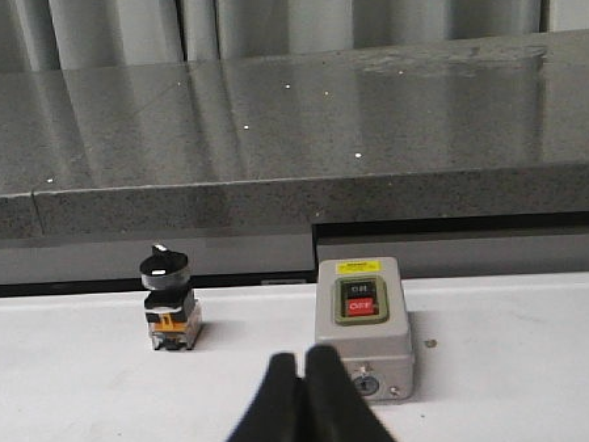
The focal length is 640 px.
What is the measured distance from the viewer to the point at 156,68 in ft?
3.45

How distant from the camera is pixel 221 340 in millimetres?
478

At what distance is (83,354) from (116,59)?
774 millimetres

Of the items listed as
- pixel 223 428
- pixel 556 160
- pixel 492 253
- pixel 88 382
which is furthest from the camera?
pixel 492 253

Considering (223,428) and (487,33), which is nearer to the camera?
(223,428)

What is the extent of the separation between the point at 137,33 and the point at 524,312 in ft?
2.72

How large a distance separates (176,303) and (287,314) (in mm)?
94

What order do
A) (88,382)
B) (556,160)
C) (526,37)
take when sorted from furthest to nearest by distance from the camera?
1. (526,37)
2. (556,160)
3. (88,382)

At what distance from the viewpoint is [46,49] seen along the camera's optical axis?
3.643 ft

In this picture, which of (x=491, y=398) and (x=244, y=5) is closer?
(x=491, y=398)

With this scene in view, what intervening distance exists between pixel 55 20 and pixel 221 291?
73.7cm

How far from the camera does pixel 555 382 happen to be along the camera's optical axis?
1.313 feet

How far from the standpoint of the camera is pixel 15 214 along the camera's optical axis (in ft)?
1.73

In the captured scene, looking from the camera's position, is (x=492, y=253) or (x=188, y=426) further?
(x=492, y=253)

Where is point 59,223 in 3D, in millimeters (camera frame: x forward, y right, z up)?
(529, -191, -2)

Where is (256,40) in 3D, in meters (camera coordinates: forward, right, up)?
(1.089, -0.064, 0.304)

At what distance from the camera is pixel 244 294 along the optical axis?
1.757 feet

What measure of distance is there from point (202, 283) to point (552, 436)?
30.6 cm

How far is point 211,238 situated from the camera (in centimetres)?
53.8

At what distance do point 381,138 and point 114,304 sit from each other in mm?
273

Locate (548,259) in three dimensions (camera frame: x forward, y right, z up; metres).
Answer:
(0.523, 0.205, -0.031)

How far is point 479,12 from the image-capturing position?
1.06m

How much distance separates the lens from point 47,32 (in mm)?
1102
